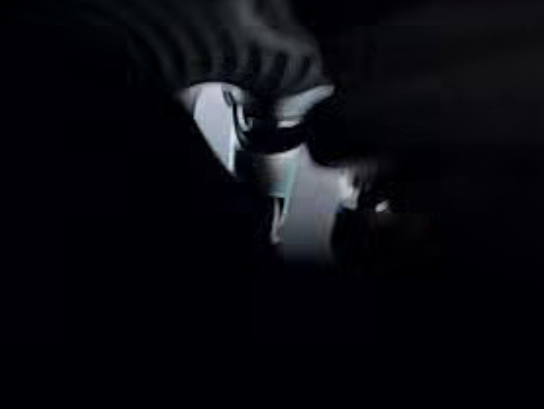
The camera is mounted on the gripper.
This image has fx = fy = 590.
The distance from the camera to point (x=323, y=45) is 0.07 meters.
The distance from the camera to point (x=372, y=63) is 0.07 meters.
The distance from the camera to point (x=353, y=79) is 0.07 meters.
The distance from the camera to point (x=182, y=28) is 0.07 meters.
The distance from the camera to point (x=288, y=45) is 0.07 meters.
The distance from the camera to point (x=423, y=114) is 0.07 meters.
